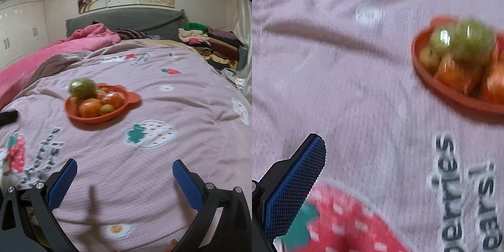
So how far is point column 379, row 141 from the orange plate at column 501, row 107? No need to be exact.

About 11 cm

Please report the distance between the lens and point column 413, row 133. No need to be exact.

About 21 cm

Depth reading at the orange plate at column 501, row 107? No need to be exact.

About 20 cm

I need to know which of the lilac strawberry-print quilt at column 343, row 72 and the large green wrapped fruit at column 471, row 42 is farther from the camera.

The lilac strawberry-print quilt

